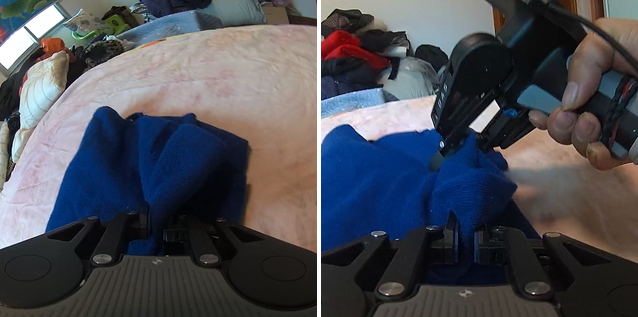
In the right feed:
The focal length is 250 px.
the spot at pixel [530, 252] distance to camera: 8 cm.
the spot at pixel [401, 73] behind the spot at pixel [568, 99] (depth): 150 cm.
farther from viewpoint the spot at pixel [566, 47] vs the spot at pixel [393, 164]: The spot at pixel [393, 164].
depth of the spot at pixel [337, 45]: 127 cm.
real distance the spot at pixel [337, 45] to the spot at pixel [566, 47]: 161 cm.
